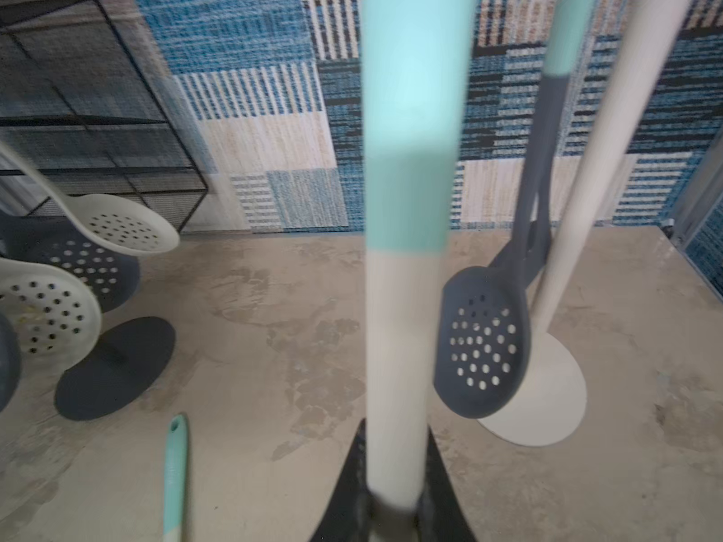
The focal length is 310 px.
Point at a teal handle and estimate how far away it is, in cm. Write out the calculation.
Pixel: (560, 53)
Opposite edges: (550, 33), (582, 40)
Apparent size = √((582 - 550)² + (40 - 33)²) = 33 px
Real size ≈ 1.3 cm
Depth = focal length × real size / apparent size = 310 × 1.3 / 33 = 12.2 cm
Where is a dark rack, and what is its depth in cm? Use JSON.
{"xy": [51, 81], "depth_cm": 45.3}
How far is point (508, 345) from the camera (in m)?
0.214
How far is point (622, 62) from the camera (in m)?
0.135
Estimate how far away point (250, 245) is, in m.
0.560
